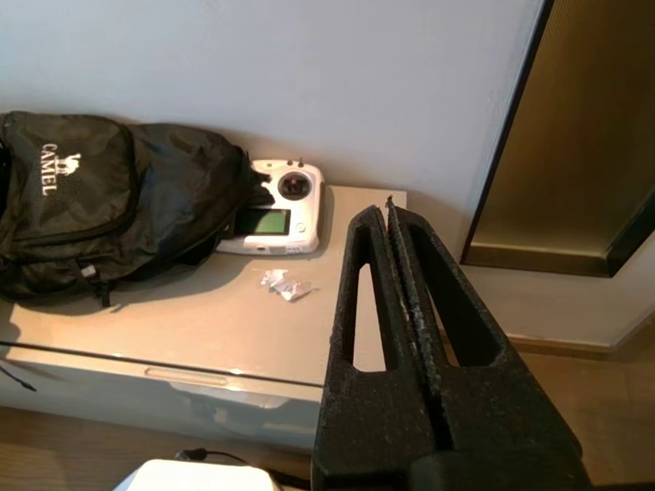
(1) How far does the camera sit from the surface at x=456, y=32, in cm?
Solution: 54.4 centimeters
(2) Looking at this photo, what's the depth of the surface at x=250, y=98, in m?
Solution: 0.681 meters
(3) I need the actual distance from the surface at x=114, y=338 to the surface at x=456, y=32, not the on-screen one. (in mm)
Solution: 608 millimeters
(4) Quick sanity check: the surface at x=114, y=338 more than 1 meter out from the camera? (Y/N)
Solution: N
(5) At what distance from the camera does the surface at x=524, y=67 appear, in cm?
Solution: 55.8 centimeters
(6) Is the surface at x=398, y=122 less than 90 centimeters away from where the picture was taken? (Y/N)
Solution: Y
